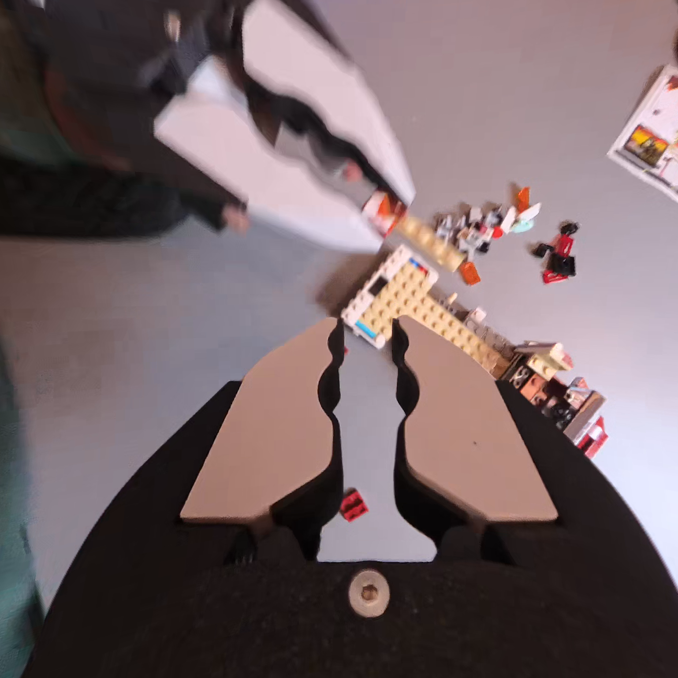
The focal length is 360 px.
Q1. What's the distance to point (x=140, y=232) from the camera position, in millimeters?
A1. 262

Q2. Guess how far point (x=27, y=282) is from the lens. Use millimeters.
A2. 272

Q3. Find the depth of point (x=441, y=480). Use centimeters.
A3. 6.7

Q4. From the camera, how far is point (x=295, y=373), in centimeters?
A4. 9.8

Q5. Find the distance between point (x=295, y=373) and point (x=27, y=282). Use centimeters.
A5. 27.4

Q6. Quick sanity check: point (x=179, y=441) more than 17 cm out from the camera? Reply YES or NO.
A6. NO

